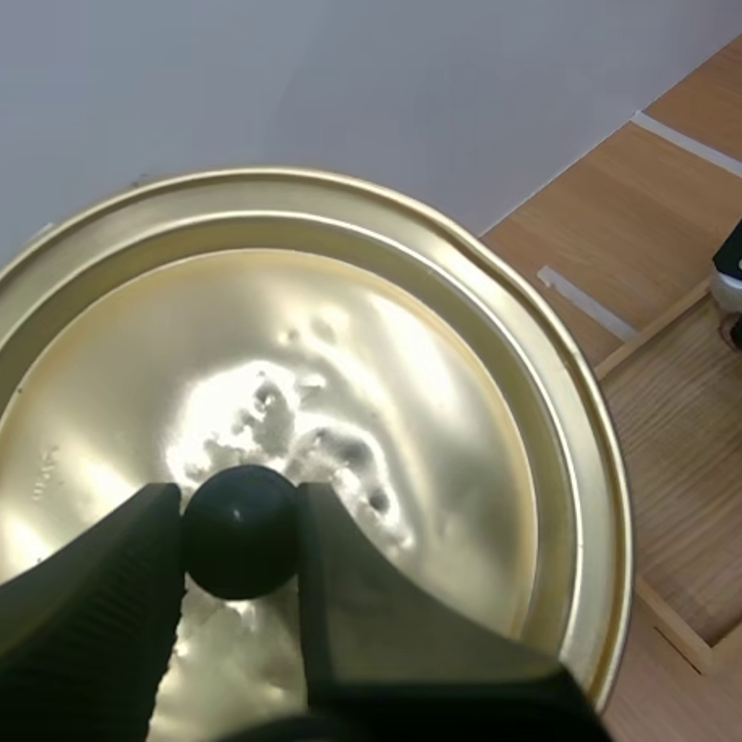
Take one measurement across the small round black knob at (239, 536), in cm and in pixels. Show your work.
Real size ≈ 2.5 cm
Edge pixels: (236, 467), (243, 598)
Apparent size = √((243 - 236)² + (598 - 467)²) = 131 px
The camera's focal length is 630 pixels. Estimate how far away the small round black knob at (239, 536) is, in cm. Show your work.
Depth = focal length × real size / apparent size = 630 × 2.5 / 131 = 12.0 cm
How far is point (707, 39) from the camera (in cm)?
51.7
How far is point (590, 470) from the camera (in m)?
0.143
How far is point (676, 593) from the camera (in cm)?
35.1
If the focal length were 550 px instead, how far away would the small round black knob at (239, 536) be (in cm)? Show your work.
Depth = focal length × real size / apparent size = 550 × 2.5 / 131 = 10.5 cm
